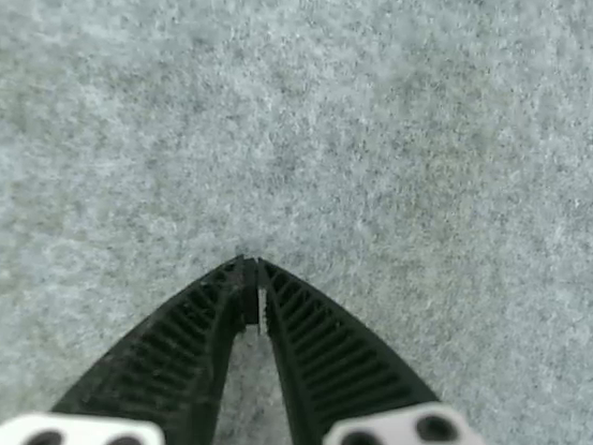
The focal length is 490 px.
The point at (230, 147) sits 5 in from the camera.
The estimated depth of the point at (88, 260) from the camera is 5 in.
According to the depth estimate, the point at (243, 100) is 5 in from the camera.
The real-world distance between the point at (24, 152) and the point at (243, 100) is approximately 2 in.
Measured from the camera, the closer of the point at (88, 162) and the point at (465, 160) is the point at (88, 162).
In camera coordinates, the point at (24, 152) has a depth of 5 in.
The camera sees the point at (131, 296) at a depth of 5 in.
